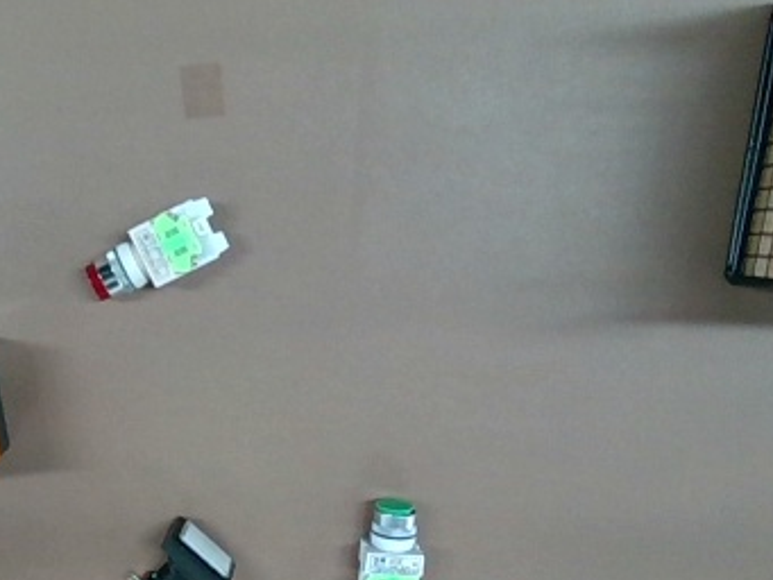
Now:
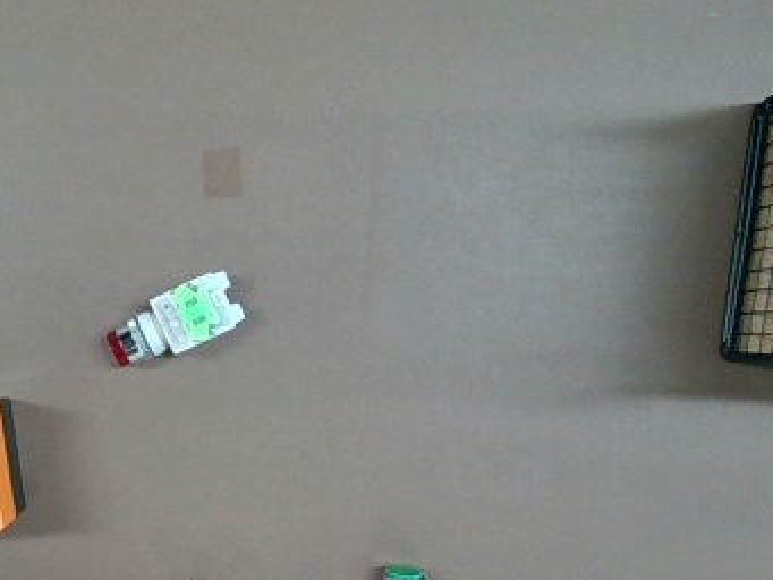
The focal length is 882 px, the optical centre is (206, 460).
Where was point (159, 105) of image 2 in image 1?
[134, 17]
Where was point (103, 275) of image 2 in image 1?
[80, 203]
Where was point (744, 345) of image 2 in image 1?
[751, 268]
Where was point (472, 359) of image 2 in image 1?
[466, 286]
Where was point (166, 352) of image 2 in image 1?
[147, 284]
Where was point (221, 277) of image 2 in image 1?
[202, 204]
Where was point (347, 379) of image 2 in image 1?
[337, 309]
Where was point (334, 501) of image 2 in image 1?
[323, 435]
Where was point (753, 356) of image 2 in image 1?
[759, 280]
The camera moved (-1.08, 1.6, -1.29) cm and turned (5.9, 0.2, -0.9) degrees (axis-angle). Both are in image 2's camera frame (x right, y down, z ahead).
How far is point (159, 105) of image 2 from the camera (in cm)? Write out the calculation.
Match in image 1: (134, 17)
Lens distortion: small
Without the rotation = (134, 17) rotated by (-5.9, -0.2, 0.9) degrees = (140, 124)
Shift in x = 140 - 159 = -19 px
Pixels from centre = 140 - 206 = -66 px
Depth = (focal length * move right - pixels from centre * move ahead) / shift = (882 * (-1.08) - (-66) * (-1.29)) / (-19) = (-952.56 - 85.14) / (-19) = -1037.7 / (-19) = 54.6 cm
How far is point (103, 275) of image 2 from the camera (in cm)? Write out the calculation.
Match in image 1: (80, 203)
Lens distortion: small
Without the rotation = (80, 203) rotated by (-5.9, -0.2, 0.9) degrees = (83, 297)
Shift in y = 297 - 275 = 22 px
Pixels from centre = 297 - 460 = -163 px
Depth = (focal length * move down - pixels from centre * move ahead) / shift = (882 * 1.6 - (-163) * (-1.29)) / 22 = (1411.2 - 210.27) / 22 = 1200.93 / 22 = 54.6 cm
